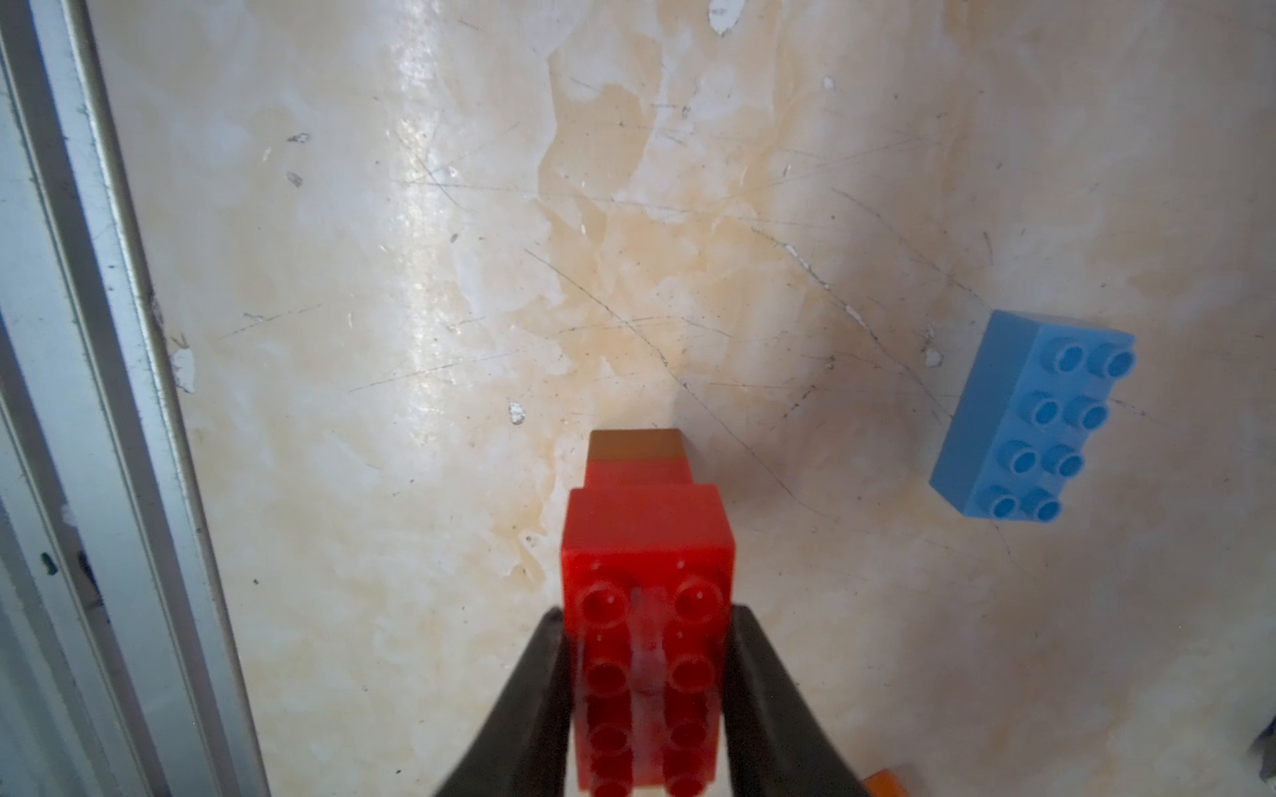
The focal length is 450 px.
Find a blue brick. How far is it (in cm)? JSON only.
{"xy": [1052, 363], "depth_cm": 13.5}
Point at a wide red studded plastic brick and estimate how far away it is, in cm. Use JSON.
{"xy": [648, 543], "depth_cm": 7.9}
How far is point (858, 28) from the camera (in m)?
0.120
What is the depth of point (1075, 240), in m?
0.144
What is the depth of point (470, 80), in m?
0.119
